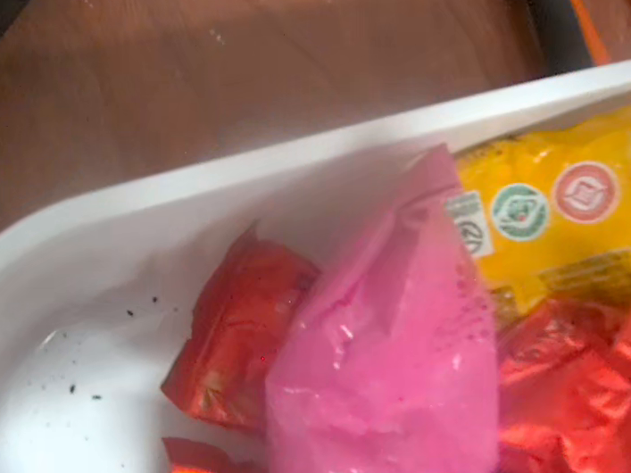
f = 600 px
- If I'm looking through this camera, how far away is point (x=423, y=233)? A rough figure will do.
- around 14 centimeters
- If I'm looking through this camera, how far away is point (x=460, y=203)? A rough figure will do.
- around 17 centimeters
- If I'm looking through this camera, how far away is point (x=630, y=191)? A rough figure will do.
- around 17 centimeters
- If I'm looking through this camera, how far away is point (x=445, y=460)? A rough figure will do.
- around 14 centimeters
